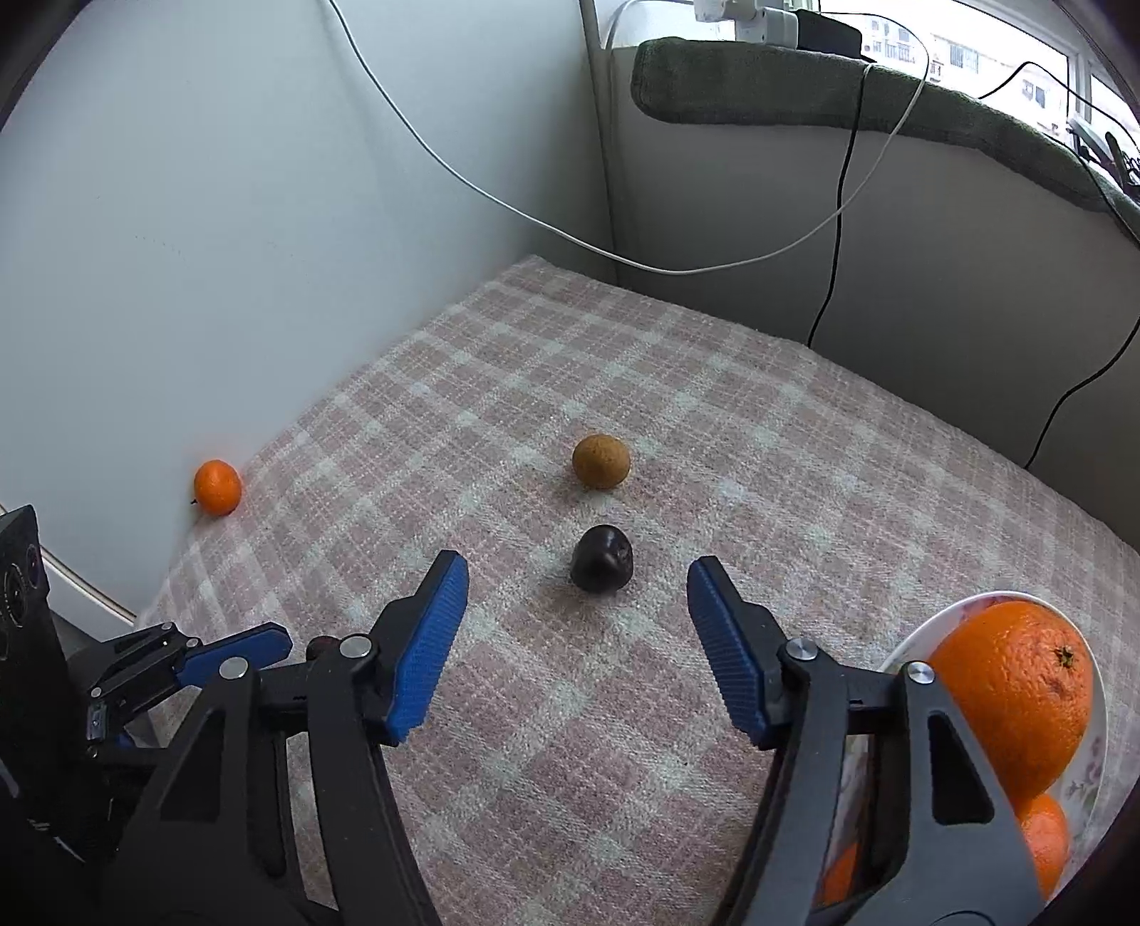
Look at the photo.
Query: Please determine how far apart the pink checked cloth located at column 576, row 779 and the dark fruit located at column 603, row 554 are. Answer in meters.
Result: 0.087 meters.
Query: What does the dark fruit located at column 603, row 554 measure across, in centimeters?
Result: 2.3 centimeters.
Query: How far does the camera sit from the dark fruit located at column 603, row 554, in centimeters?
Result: 16.3 centimeters.
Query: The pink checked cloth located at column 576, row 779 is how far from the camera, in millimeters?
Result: 123 millimeters.
